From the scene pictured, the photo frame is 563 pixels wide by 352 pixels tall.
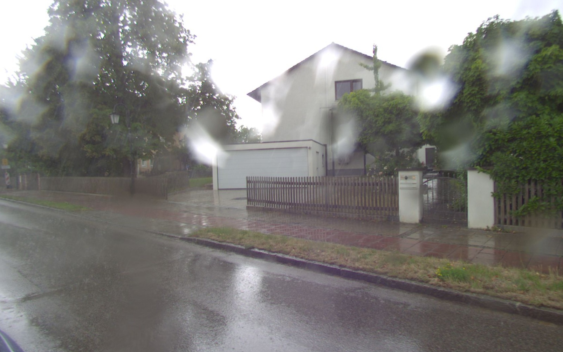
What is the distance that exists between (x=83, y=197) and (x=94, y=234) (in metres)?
14.7

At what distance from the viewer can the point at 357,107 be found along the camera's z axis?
1291 centimetres

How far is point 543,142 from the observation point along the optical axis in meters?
6.75

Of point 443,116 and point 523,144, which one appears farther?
point 443,116

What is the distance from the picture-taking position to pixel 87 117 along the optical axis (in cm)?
2107

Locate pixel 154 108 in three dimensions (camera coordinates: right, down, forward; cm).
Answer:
(-812, -424, 2253)

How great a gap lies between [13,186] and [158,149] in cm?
2242

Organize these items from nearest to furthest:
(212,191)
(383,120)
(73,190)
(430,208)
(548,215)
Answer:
1. (548,215)
2. (430,208)
3. (383,120)
4. (212,191)
5. (73,190)

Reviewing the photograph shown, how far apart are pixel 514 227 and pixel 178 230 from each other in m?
7.88

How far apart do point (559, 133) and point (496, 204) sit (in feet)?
5.71

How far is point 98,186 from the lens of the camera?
2070 centimetres

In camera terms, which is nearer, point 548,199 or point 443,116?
point 548,199

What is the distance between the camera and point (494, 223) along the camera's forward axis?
7.35m

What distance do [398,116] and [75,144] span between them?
20598mm

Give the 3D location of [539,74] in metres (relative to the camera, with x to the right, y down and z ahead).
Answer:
(5.08, -1.95, 6.81)

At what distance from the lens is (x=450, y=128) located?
8441 mm

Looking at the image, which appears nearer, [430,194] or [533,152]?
[533,152]

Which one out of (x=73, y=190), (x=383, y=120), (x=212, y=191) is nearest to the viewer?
(x=383, y=120)

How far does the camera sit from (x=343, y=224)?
9495 mm

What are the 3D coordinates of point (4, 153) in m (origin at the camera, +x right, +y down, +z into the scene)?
(-29.07, -2.31, 37.10)

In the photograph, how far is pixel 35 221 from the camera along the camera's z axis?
12.2 m

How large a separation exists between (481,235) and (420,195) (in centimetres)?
152

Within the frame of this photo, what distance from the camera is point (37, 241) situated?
8302 millimetres
